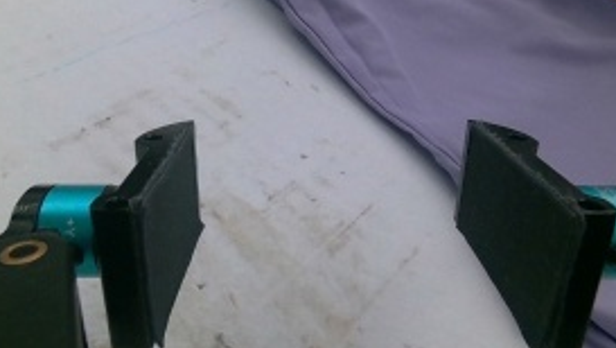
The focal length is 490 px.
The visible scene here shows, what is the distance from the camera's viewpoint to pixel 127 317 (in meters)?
0.077

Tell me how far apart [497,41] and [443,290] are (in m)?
0.175

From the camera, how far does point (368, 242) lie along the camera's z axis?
0.179 meters

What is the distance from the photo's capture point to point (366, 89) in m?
0.234

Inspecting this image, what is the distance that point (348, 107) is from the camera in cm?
22.6

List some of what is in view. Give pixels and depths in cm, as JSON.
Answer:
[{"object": "shorts", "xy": [508, 19], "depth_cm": 29.9}]

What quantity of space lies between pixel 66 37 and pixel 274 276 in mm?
150

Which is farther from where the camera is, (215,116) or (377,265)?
(215,116)

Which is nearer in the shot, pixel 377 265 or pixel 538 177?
pixel 538 177

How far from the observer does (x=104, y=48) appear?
0.219m

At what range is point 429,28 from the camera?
28.3 cm

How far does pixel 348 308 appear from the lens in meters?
0.160

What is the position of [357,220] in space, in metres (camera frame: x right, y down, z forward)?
(0.018, 0.017, 0.185)

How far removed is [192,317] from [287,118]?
9.7 centimetres

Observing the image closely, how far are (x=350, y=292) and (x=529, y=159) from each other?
0.291ft

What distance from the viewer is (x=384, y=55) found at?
0.813 ft

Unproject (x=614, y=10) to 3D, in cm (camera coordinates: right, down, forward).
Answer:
(20.3, -10.9, 32.7)

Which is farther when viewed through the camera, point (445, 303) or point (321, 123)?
point (321, 123)
